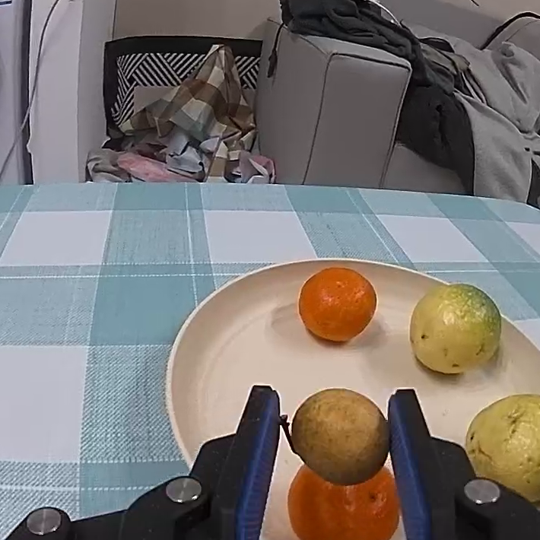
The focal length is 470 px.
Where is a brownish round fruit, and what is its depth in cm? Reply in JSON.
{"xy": [340, 436], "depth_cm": 10.9}
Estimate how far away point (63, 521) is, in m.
0.066
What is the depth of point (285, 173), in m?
1.112
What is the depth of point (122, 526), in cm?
6.7
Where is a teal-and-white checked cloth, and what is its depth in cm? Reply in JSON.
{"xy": [57, 336], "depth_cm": 21.7}
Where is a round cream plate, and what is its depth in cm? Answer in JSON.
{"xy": [224, 366], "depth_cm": 21.9}
